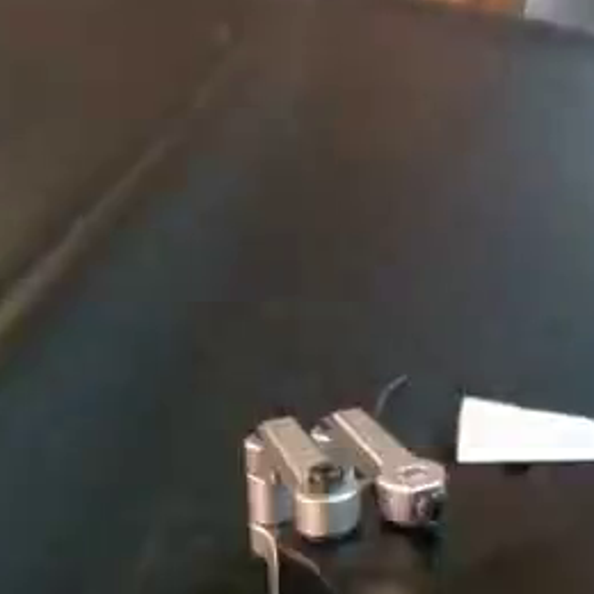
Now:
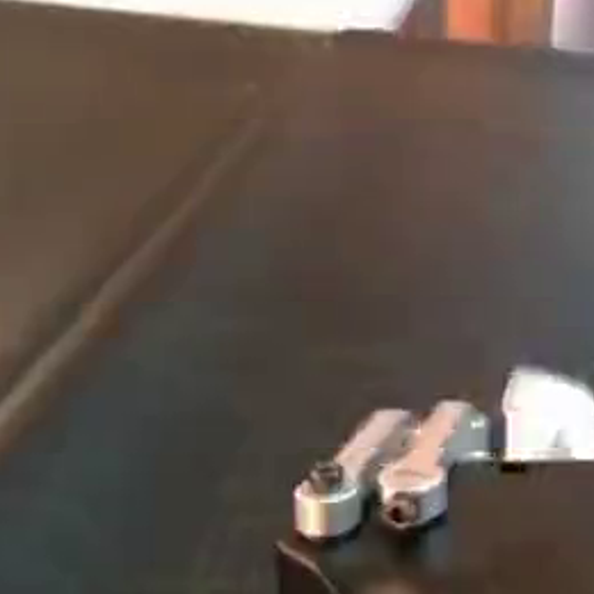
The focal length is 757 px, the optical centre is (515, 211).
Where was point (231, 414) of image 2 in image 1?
[204, 368]
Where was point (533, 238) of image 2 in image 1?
[502, 214]
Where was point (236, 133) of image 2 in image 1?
[212, 81]
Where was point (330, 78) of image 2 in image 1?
[308, 31]
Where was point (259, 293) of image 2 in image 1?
[232, 249]
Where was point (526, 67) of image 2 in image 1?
[505, 36]
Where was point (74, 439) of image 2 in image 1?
[48, 383]
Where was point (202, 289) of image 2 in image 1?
[176, 240]
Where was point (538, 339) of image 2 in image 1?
[501, 314]
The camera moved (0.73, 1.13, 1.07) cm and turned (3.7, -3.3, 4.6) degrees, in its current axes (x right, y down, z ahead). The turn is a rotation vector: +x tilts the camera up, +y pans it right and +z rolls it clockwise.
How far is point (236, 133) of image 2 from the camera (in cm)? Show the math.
Match in image 1: (212, 81)
Lens distortion: small
Without the rotation = (212, 81) rotated by (-3.7, 3.3, -4.6) degrees = (256, 155)
Disparity in y = 155 - 133 = 22 px
Pixels from centre = 155 - 211 = -56 px
Depth = (focal length × move down - pixels from centre × move ahead) / disparity = (757 × 1.13 - (-56) × 1.07) / 22 = (855.41 - (-59.92)) / 22 = 915.33 / 22 = 41.6 cm
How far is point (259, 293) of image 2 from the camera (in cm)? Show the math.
Match in image 1: (232, 249)
Lens distortion: small
Without the rotation = (232, 249) rotated by (-3.7, 3.3, -4.6) degrees = (285, 318)
Disparity in x = 285 - 259 = 26 px
Pixels from centre = 285 - 515 = -230 px
Depth = (focal length × move right - pixels from centre × move ahead) / disparity = (757 × 0.73 - (-230) × 1.07) / 26 = (552.61 - (-246.1)) / 26 = 798.71 / 26 = 30.7 cm
